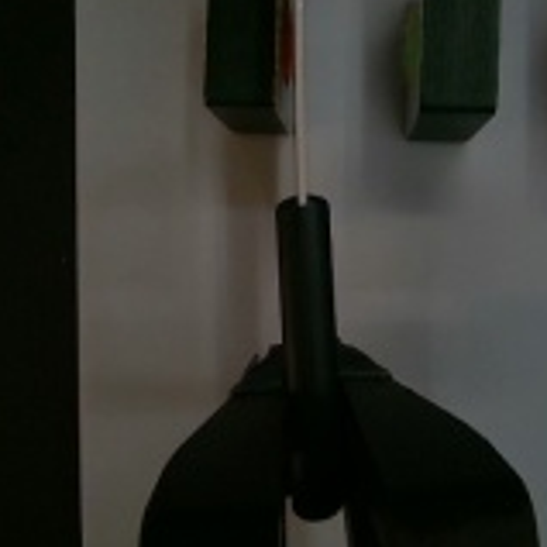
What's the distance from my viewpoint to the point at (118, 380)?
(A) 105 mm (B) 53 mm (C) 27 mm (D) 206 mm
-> D
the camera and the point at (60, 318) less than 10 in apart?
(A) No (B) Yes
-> B
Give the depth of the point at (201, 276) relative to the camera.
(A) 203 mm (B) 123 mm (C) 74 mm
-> A
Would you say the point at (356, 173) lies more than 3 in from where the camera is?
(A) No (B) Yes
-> B
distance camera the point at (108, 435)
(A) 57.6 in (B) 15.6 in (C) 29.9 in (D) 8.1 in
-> D
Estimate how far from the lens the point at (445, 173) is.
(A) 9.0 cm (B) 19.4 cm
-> B
